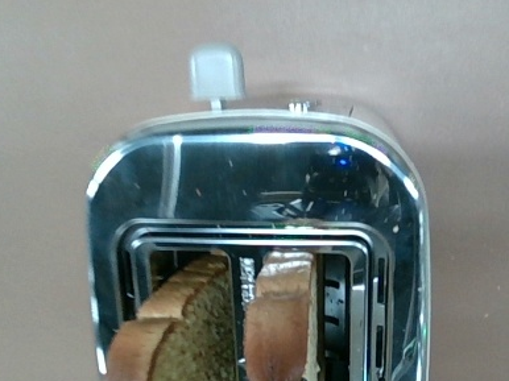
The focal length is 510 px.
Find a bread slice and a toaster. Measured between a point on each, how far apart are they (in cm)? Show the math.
Bread slice: at (172, 373), depth: about 20.8 cm
Toaster: at (241, 182), depth: about 20.8 cm
Offset across the image: about 8.3 cm
Depth offset = 20.8 - 20.8 = 0.0 cm
Distance = sqrt(offset across the image^2 + depth offset^2) = sqrt(8.3^2 + 0.0^2) = 8.3 cm
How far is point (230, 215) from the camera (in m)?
0.212
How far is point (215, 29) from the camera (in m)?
0.372
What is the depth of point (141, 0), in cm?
37.2
